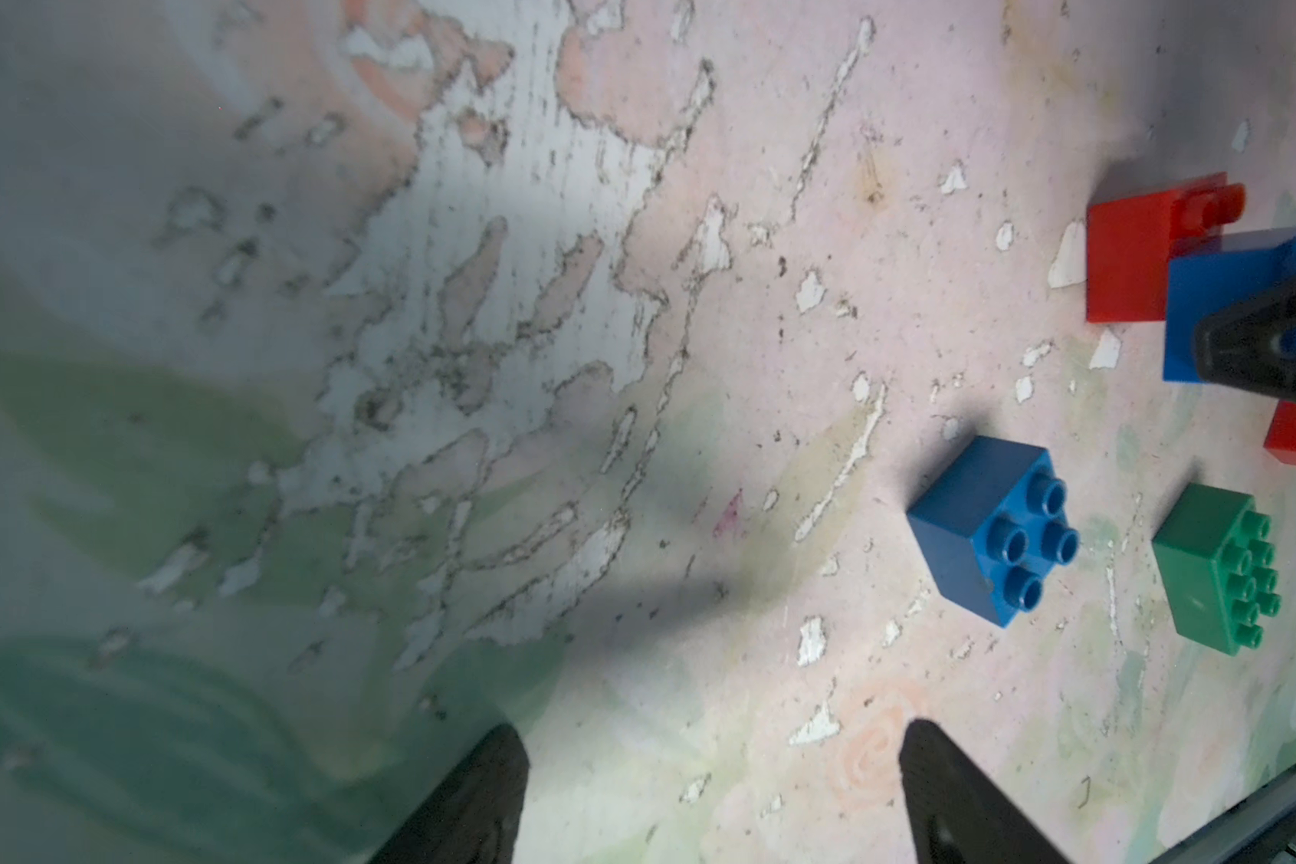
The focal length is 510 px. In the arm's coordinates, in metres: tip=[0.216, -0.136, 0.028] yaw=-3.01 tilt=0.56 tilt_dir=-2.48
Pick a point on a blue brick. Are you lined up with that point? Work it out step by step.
Blue brick: pixel (991, 530)
Spot straight below the gripper: (675, 677)
Error right in the image ≈ 0.072 m
Error up in the image ≈ 0.025 m
Image right, in the arm's axes = (cos(yaw), sin(yaw)) = (cos(-3.01), sin(-3.01)) = (-0.991, -0.131)
Image up, in the arm's axes = (-sin(yaw), cos(yaw)) = (0.131, -0.991)
Move = error right × image right + error up × image up = 0.072 × (-0.991, -0.131) + 0.025 × (0.131, -0.991) = (-0.068, -0.034) m
New position = tip + move = (0.216, -0.136) + (-0.068, -0.034) = (0.148, -0.170) m
Distance to move = √((-0.068)² + (-0.034)²) = 0.076 m
Lined up (within 0.02 m)? 0.076 ≥ 0.02, so no
